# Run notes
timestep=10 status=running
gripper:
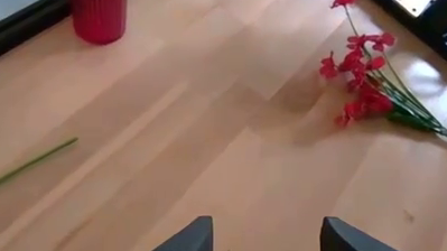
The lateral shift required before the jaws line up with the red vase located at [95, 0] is 14.9 centimeters left.
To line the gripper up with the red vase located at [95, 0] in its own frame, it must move 9.3 centimeters up.
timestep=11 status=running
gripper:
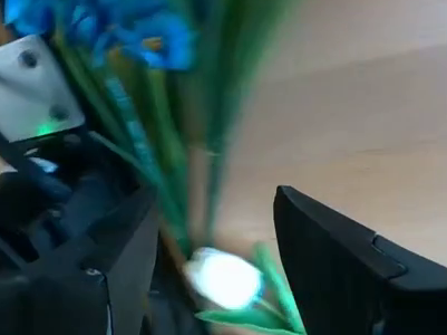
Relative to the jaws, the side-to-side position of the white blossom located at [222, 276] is 2.3 centimeters right.
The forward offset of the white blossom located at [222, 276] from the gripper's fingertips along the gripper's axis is 10.0 centimeters.
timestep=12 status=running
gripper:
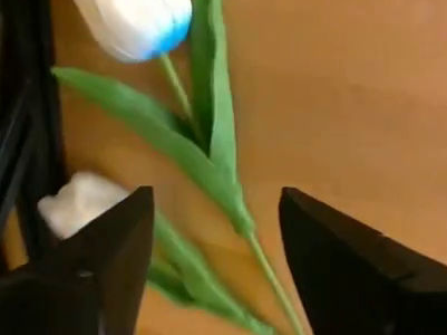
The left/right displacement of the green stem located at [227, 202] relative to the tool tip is 1.5 centimeters right.
